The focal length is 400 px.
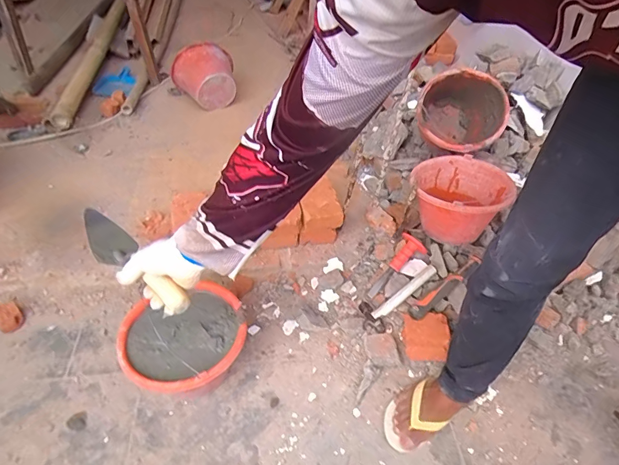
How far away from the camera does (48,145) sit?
1.246 metres

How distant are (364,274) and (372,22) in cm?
84.8

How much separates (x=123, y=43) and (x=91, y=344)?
57.38 inches

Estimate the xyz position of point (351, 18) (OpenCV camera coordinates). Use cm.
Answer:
(2.9, -14.7, 27.2)

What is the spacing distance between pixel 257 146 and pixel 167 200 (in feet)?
2.729

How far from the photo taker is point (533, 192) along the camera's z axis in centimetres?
55.1

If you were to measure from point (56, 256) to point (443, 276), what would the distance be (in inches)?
38.79

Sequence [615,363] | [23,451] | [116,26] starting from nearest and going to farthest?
[23,451]
[615,363]
[116,26]

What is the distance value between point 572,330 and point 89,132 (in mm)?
1556

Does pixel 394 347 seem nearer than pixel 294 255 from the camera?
Yes

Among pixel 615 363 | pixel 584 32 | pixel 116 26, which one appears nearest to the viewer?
pixel 584 32

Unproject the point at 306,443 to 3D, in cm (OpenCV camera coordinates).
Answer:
(-0.6, 42.6, 80.0)

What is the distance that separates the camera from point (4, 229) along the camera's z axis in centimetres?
101.6

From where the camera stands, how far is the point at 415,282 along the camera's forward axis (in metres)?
0.994

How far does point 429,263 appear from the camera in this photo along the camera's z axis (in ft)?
3.412

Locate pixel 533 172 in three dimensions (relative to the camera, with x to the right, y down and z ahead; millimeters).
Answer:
(316, -85, 558)

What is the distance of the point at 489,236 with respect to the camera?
3.630 ft

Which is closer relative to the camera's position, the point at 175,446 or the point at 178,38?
the point at 175,446

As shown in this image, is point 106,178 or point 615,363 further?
point 106,178

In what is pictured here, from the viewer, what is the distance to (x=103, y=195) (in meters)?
1.151

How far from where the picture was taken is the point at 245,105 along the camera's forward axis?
5.403 ft

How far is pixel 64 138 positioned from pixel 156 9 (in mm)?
1229

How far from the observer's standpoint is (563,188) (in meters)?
0.513
